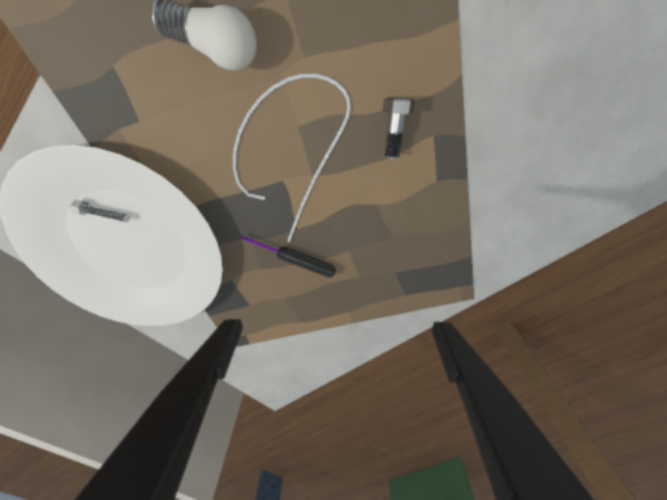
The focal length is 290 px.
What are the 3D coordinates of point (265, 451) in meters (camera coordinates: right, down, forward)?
(-0.537, 1.579, 2.264)

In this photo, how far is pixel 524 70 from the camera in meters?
0.261

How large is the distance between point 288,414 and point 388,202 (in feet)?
6.844

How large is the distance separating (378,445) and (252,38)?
102.98 inches

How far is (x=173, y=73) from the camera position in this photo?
0.264m

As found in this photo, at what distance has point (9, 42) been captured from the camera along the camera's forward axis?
3.011ft

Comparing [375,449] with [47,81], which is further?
[375,449]

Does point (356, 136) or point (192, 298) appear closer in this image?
point (356, 136)

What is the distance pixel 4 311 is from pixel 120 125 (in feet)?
1.330

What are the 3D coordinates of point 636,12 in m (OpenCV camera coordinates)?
(0.251, -0.197, 0.239)

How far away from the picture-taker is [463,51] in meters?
0.254

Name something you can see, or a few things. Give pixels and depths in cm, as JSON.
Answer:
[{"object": "bulb", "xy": [209, 31], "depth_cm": 21.5}, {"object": "plate", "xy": [106, 253], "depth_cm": 36.1}, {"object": "bolt", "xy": [396, 123], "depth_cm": 26.5}, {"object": "screwdriver", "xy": [300, 259], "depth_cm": 34.9}]

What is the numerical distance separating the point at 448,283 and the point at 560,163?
180mm

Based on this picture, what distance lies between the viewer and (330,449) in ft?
7.358

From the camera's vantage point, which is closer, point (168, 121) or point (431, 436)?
point (168, 121)

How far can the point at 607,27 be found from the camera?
0.245m

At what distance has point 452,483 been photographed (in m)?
2.186

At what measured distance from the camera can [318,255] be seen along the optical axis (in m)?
0.365
